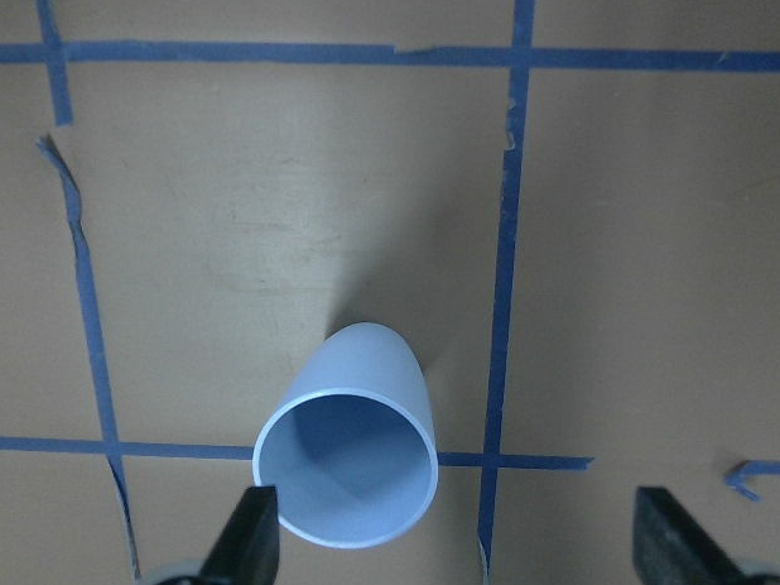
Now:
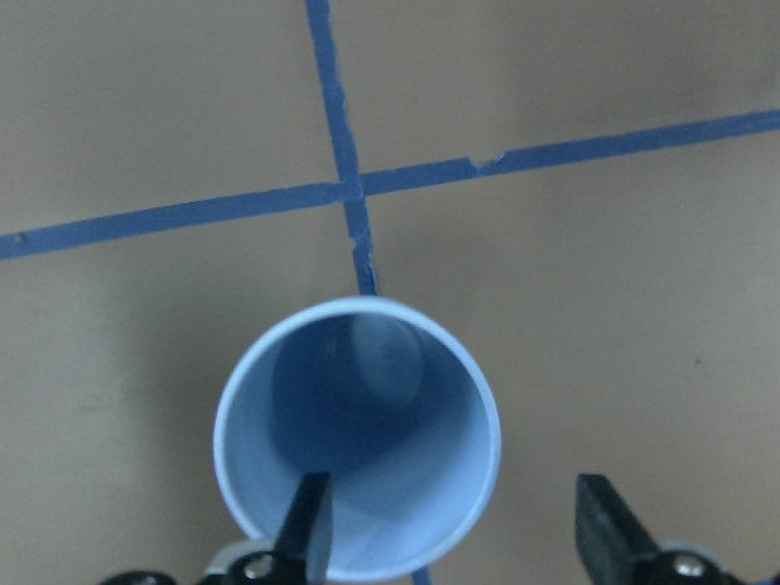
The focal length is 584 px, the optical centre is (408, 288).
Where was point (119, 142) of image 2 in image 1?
out of view
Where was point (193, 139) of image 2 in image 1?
out of view
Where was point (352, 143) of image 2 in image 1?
out of view
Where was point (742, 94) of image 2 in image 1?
out of view
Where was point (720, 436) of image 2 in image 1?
out of view
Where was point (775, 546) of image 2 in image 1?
out of view
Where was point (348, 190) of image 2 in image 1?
out of view
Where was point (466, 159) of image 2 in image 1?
out of view
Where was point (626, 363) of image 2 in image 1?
out of view
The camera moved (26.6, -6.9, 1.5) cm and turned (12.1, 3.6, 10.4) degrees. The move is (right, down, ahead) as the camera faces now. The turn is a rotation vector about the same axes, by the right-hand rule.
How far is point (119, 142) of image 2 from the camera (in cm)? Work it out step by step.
Same point in image 1: out of view, so can't triangulate
Depth ~ 26.0 cm
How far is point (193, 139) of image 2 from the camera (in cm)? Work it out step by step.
Same point in image 1: out of view, so can't triangulate
Depth ~ 26.3 cm
